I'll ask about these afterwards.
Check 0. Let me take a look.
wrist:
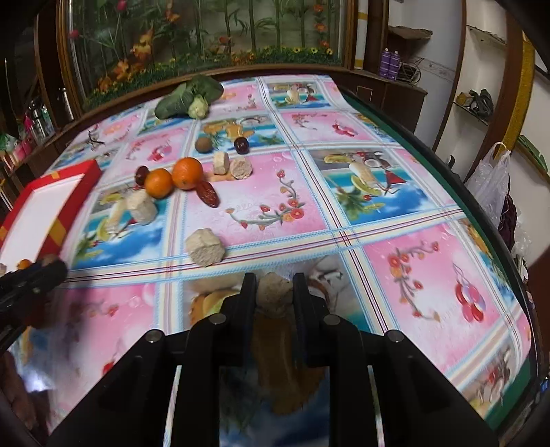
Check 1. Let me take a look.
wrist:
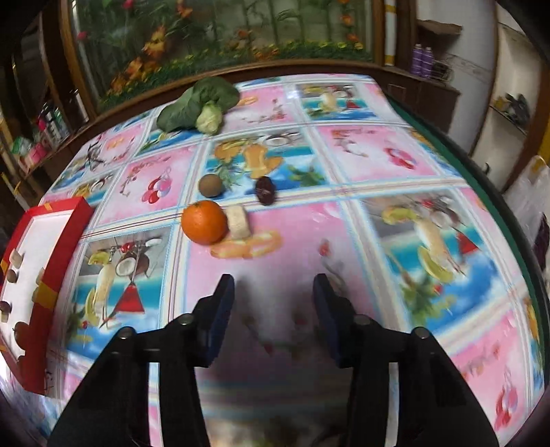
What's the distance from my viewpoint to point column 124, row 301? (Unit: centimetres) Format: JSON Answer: {"answer_cm": 12.4}
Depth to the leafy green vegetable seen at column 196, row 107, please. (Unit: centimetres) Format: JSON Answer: {"answer_cm": 24.1}
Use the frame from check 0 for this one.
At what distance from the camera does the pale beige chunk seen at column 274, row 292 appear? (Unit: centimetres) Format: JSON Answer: {"answer_cm": 11.0}
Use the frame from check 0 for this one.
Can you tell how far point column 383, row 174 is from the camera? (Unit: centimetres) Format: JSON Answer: {"answer_cm": 21.6}
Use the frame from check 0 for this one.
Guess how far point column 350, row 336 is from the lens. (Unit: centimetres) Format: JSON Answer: {"answer_cm": 6.3}
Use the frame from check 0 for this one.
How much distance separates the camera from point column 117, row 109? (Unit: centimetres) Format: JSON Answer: {"answer_cm": 83.3}
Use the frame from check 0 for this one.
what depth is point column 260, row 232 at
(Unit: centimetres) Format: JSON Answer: {"answer_cm": 16.4}
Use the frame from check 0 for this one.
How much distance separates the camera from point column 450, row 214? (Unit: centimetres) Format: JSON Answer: {"answer_cm": 17.5}
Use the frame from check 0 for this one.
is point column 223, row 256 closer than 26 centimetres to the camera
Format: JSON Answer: {"answer": true}
